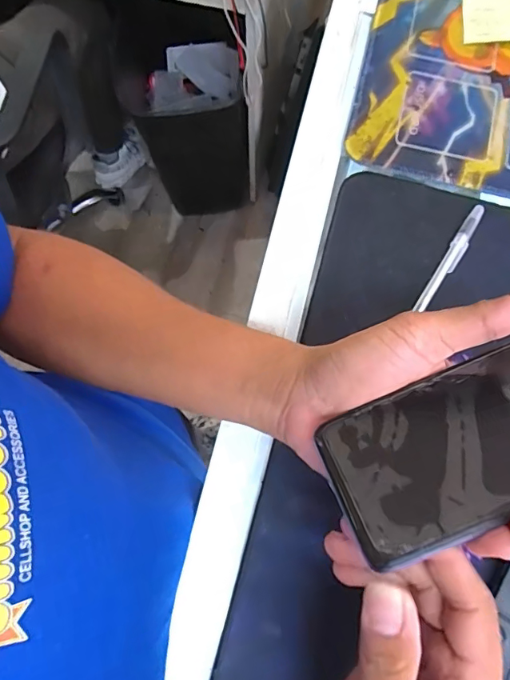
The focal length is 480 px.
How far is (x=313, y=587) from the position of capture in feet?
1.011

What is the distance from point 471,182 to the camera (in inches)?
15.00

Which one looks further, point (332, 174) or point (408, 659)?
point (332, 174)

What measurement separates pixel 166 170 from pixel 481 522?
4.197ft

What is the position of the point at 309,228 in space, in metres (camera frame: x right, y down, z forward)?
(0.048, -0.092, 0.403)

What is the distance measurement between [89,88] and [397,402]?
4.437 feet

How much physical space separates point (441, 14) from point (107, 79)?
1072 mm

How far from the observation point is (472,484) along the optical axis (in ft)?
0.672

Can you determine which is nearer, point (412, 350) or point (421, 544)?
point (421, 544)

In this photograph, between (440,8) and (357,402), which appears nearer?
(357,402)

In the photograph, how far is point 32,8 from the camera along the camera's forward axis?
39.58 inches

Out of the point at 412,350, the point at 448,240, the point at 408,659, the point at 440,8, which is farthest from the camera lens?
the point at 440,8

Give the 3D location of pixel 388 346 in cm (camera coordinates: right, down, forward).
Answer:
(6.8, 0.4, 23.7)

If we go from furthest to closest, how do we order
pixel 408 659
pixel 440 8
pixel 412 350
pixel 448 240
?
1. pixel 440 8
2. pixel 448 240
3. pixel 412 350
4. pixel 408 659

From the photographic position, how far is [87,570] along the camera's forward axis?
0.632 ft

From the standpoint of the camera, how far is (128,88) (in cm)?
130.9

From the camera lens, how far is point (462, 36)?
416 millimetres

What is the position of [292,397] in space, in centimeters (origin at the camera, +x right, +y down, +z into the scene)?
(2.2, 3.2, 26.1)

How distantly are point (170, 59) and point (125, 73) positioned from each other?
13.7 centimetres

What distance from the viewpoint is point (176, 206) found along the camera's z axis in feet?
4.875

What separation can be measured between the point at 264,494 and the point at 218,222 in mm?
1326

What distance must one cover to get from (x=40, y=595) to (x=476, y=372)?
8.33 inches

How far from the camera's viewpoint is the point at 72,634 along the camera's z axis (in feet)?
0.588
